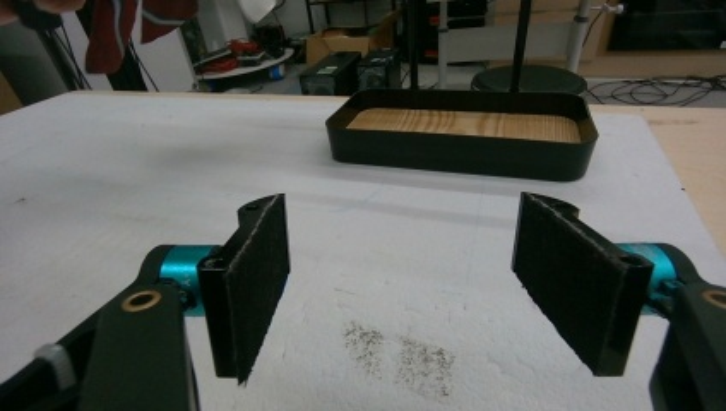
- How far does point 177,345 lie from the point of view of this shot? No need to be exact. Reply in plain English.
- The range from the camera to point 177,345 is 2in.
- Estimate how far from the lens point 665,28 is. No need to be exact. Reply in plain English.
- The distance from the camera to point 665,28 is 80in.
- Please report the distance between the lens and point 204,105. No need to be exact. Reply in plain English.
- The range from the camera to point 204,105 is 19in.
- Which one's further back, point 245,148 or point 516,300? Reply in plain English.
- Between point 245,148 and point 516,300, the one lying at greater depth is point 245,148.
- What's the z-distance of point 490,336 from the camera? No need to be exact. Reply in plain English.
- The camera is separated from point 490,336 by 6in.
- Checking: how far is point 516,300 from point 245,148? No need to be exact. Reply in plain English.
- The distance of point 516,300 from point 245,148 is about 11in.
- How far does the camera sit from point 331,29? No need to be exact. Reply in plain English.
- Looking through the camera, point 331,29 is about 112in away.
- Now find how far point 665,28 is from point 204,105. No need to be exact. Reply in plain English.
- distance from point 204,105 to point 665,28 is roughly 102in
